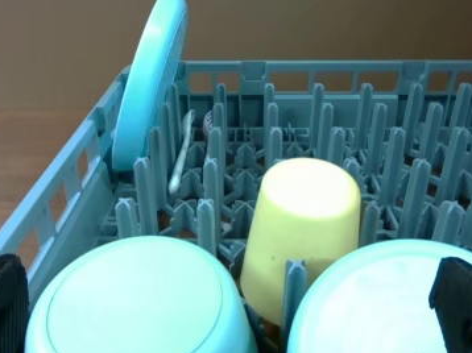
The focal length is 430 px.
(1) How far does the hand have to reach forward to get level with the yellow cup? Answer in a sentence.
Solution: Ignoring sideways offset, the yellow cup is ahead of the fingertips along the approach axis by 4.5 in.
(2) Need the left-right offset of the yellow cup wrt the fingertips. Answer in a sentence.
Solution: Laterally, the yellow cup lies away from the gripper tips by 1.6 in right.
